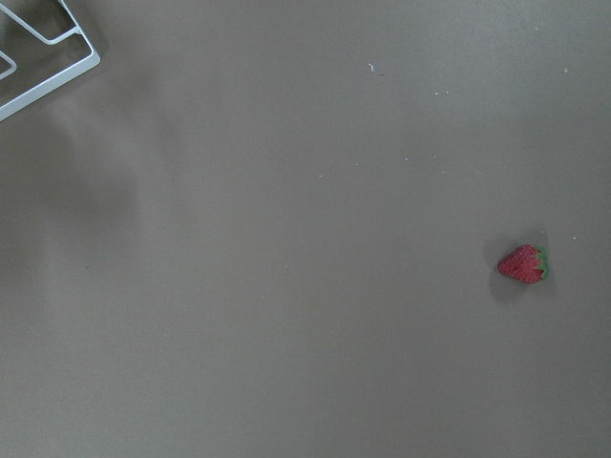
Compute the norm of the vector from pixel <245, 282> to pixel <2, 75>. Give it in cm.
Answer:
25.2 cm or so.
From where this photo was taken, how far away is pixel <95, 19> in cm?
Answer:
The camera is 36.6 cm from pixel <95, 19>.
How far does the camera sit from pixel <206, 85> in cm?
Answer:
Close to 36.9 cm.
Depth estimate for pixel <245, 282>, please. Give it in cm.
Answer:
About 35.9 cm.
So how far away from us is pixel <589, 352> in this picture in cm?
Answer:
Somewhere near 37.6 cm.
